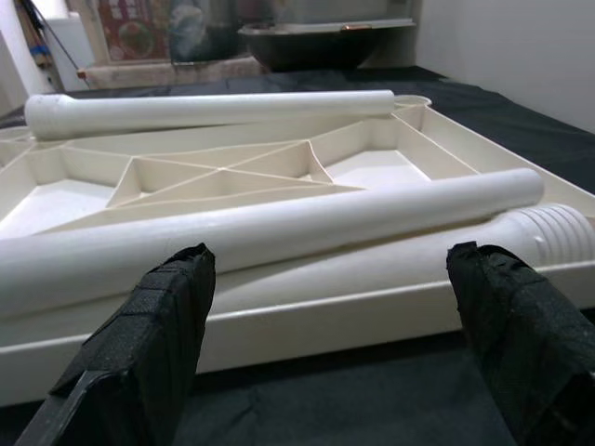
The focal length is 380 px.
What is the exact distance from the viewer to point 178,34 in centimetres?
104.1

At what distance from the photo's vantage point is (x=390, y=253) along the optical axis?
0.606ft

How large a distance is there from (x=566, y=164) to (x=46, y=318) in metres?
0.419

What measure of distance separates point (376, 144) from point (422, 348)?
0.273 metres

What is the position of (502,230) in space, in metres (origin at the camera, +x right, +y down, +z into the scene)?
(0.108, 0.007, 0.195)

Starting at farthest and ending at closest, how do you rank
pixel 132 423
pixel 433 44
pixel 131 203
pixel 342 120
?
pixel 433 44, pixel 342 120, pixel 131 203, pixel 132 423

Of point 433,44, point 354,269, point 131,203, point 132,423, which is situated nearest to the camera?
point 132,423

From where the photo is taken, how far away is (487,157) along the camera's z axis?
34.2cm

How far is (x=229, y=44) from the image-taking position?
110.0 centimetres

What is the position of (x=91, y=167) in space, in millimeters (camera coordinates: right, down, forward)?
(-205, -51, 377)

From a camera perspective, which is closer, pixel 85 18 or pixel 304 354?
pixel 304 354

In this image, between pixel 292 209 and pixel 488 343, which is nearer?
pixel 488 343

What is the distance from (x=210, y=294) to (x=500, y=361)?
69 millimetres

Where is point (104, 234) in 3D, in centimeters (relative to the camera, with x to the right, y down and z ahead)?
(-8.7, 0.7, 17.2)

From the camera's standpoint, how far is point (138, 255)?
0.166 metres

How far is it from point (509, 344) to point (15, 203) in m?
0.399

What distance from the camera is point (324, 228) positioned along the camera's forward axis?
184 mm

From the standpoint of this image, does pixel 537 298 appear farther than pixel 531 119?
No

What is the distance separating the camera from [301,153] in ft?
1.181

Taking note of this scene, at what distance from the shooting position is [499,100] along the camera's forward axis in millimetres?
581

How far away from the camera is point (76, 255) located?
0.536ft

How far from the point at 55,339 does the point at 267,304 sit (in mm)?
91

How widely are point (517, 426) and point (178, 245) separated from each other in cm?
14.0
